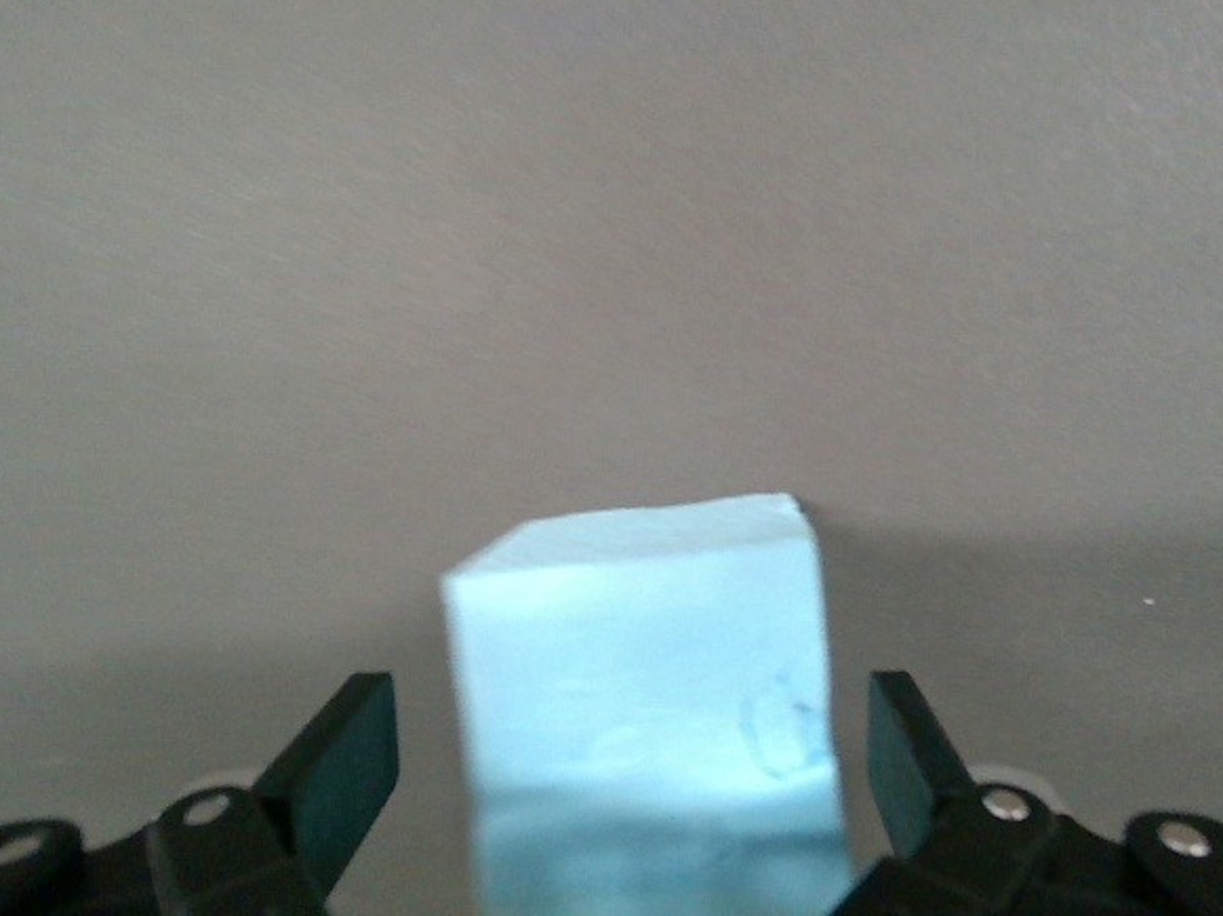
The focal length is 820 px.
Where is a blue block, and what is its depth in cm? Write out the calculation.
Position in the image: (638, 647)
Opposite edges: (463, 738), (826, 700)
Span in the image = √((826 − 463)² + (738 − 700)²) = 365 px
Real span ≈ 7.2 cm
Depth = focal length × real span / span in the image = 820 × 7.2 / 365 = 16.2 cm
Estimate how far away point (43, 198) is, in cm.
18.8
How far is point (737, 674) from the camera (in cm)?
15.8
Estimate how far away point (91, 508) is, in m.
0.189
